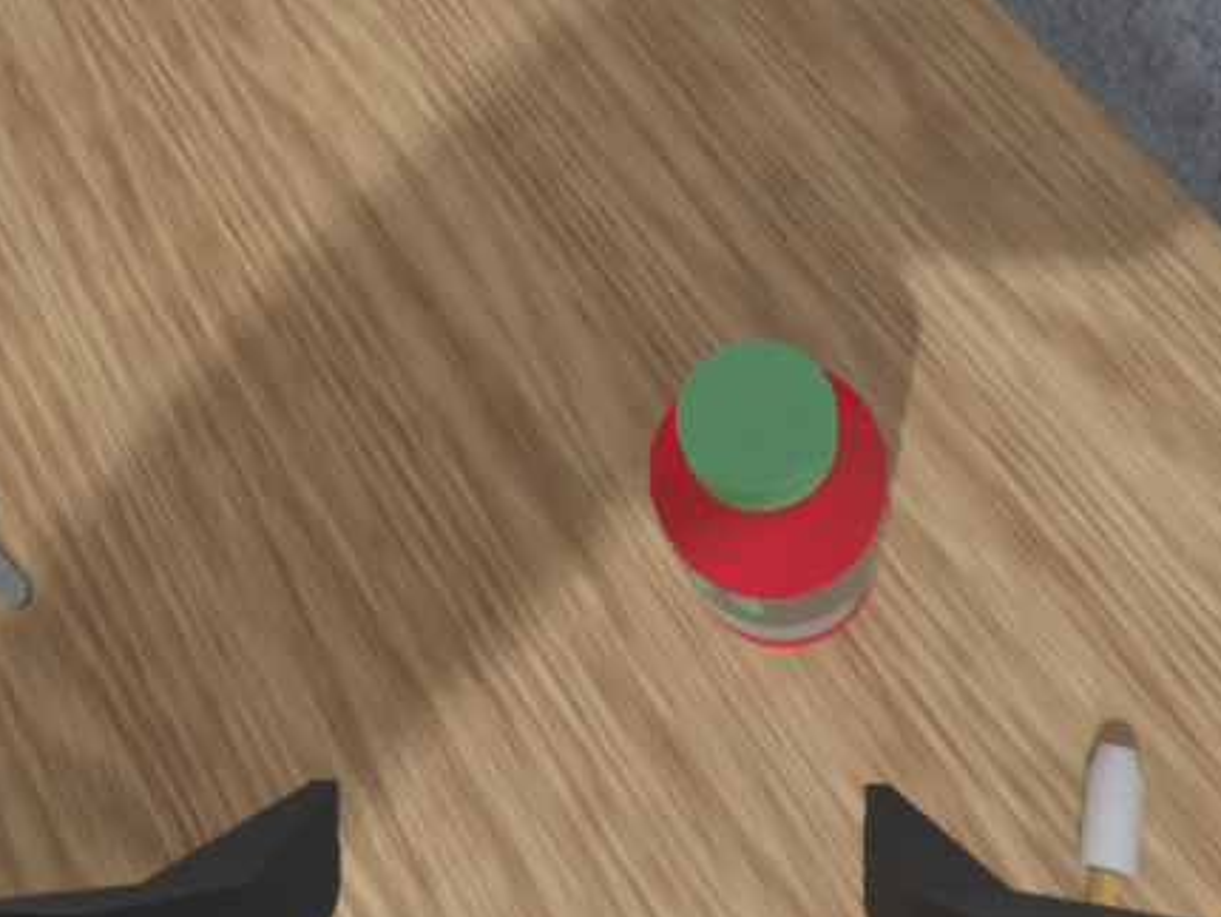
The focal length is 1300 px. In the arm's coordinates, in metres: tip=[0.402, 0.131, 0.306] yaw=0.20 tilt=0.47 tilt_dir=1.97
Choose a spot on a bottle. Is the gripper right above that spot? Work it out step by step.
Bottle: at (770, 492)
Where the gripper would land: (747, 848)
Gap right in the image ≈ 0.013 m
Gap up in the image ≈ 0.059 m
Image right, in the arm's axes = (cos(yaw), sin(yaw)) = (cos(0.20), sin(0.20)) = (0.980, 0.199)
Image up, in the arm's axes = (-sin(yaw), cos(yaw)) = (-0.199, 0.980)
Move = gap right · image right + gap up · image up = 0.013 · (0.980, 0.199) + 0.059 · (-0.199, 0.980) = (0.001, 0.060) m
Target = tip + move = (0.402, 0.131) + (0.001, 0.060) = (0.403, 0.191) m
Length of the move = √(0.001² + 0.060²) = 0.060 m
Lined up (within 0.02 m)? 0.060 ≥ 0.02, so no
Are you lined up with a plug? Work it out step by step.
Plug: at (1111, 821)
Where the gripper would land: (747, 848)
Gap right in the image ≈ 0.086 m
Gap up in the image ≈ 0.006 m
Image right, in the arm's axes = (cos(yaw), sin(yaw)) = (cos(0.20), sin(0.20)) = (0.980, 0.199)
Image up, in the arm's axes = (-sin(yaw), cos(yaw)) = (-0.199, 0.980)
Move = gap right · image right + gap up · image up = 0.086 · (0.980, 0.199) + 0.006 · (-0.199, 0.980) = (0.083, 0.023) m
Target = tip + move = (0.402, 0.131) + (0.083, 0.023) = (0.485, 0.154) m
Length of the move = √(0.083² + 0.023²) = 0.086 m
Lined up (within 0.02 m)? 0.086 ≥ 0.02, so no
